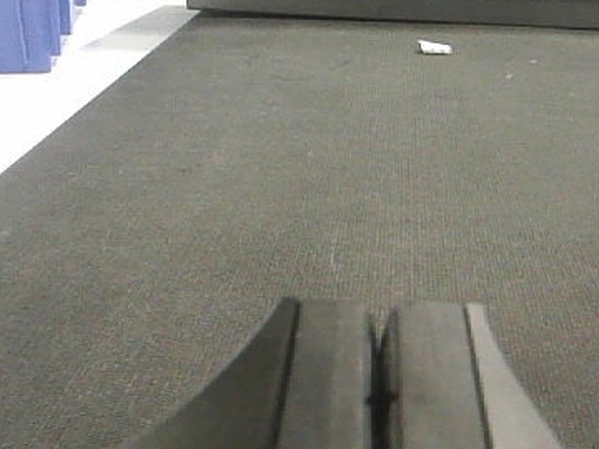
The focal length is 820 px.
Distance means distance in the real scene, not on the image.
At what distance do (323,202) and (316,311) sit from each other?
393mm

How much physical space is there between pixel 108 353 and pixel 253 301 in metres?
0.07

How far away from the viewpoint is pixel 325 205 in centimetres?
49.7

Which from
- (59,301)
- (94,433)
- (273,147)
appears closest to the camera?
(94,433)

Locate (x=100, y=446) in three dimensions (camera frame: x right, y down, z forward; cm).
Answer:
(-7.1, 7.9, 30.7)

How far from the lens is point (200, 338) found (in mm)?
368

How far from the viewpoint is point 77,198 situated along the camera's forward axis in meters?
0.51

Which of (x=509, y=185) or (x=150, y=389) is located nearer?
(x=150, y=389)

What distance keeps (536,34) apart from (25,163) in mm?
597

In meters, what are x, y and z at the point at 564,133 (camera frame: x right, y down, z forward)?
(0.205, -0.070, 0.620)

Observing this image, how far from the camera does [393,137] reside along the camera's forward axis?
609 mm

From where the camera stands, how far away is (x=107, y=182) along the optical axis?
0.53 m

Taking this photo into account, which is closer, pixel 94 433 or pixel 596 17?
pixel 94 433

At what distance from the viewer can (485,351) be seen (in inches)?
4.03

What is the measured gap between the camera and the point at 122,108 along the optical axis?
67.9 cm

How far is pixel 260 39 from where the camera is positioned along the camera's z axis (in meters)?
0.88

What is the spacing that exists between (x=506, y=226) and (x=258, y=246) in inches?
5.65

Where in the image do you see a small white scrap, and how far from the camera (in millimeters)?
(435, 45), 837 millimeters
